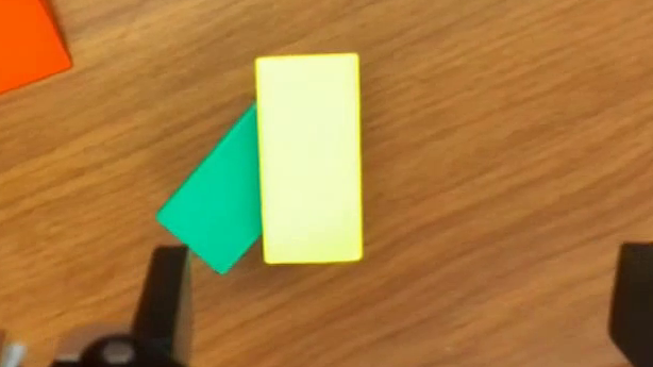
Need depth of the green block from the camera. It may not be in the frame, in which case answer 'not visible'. about 24.1 cm
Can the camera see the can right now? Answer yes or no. no
